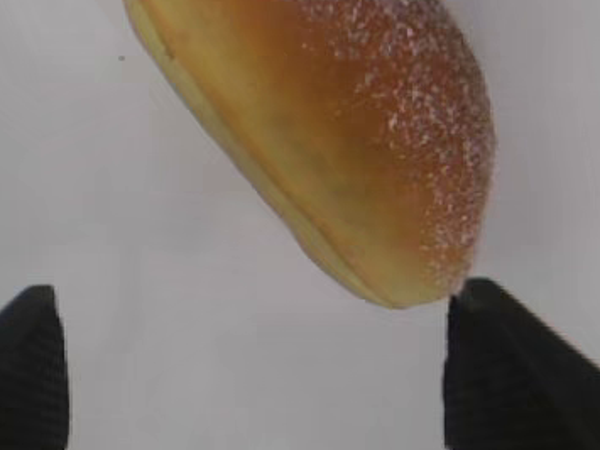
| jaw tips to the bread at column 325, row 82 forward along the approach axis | 0.061 metres |
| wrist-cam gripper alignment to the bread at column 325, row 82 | Right by 0.016 metres; up by 0.011 metres |
